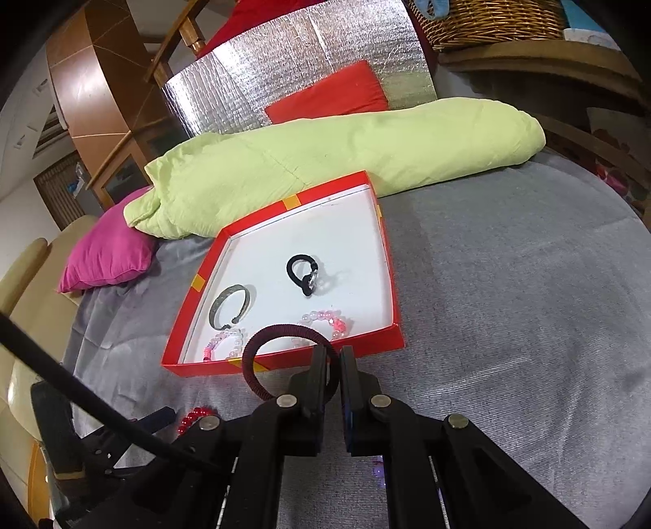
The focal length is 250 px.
Q: Based on this photo, what's the distance between the red box at (378, 342) and the red cushion at (334, 94)? Answer in metres. Leave out the unit.
A: 0.837
Q: How do the red cushion at (334, 94) and the red box at (378, 342) compare, which is closer to the camera?
A: red box
Q: what is distance of the point at (463, 410) to the camera
Answer in metres. Leave out the unit.
A: 0.127
Q: What is the depth value of the point at (509, 108)? Answer in metres. Leave out the unit.
A: 0.234
Q: camera distance: the point at (393, 168) less than the point at (168, 101)?
A: yes
Q: Are the camera and the point at (497, 181) separated by more than 0.12 m?
A: yes
Q: Which one is closer to the lens, the point at (187, 302) or the point at (248, 189), in this image?
A: point at (187, 302)
Q: Give an estimate of the distance between the point at (248, 189) and the point at (463, 410). Answer in metres. Leave out the unit.
A: 0.402
